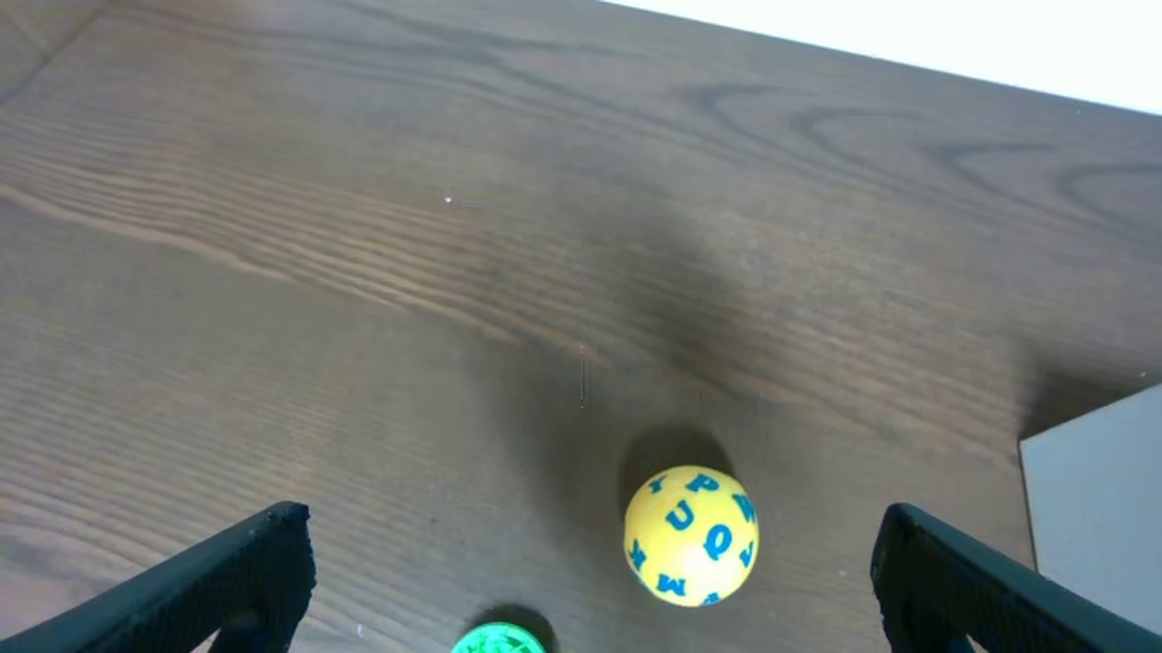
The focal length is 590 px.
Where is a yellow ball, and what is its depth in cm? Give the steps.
Pixel: (692, 523)
Endpoints: (691, 467), (691, 606)
Size in the image = 606 - 467 = 139 px
Real size ≈ 6.2 cm
Depth = focal length × real size / size in the image = 590 × 6.2 / 139 = 26.3 cm
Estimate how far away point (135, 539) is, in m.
0.314
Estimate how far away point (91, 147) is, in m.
0.438
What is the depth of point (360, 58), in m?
0.490
